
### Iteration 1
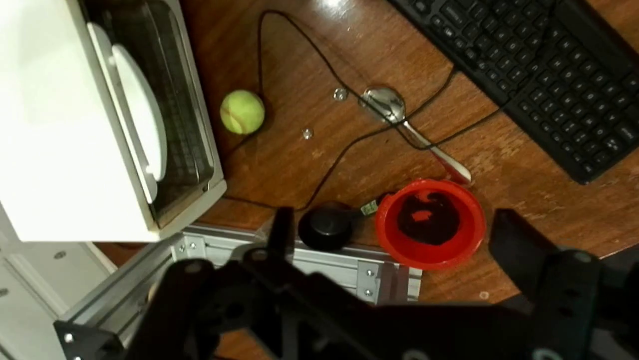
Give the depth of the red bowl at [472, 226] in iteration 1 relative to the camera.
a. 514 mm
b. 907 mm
a. 514 mm

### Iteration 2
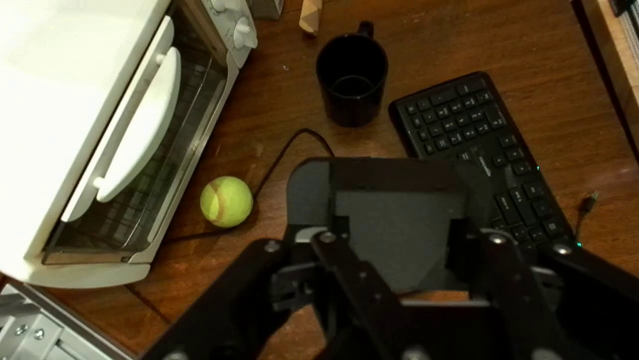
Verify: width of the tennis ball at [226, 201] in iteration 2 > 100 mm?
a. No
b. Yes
a. No
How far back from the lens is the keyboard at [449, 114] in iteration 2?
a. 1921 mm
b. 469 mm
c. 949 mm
b. 469 mm
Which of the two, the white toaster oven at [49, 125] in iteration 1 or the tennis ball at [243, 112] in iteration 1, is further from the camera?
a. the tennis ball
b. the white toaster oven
a. the tennis ball
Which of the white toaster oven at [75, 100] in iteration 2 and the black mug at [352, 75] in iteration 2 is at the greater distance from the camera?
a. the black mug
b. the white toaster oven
a. the black mug
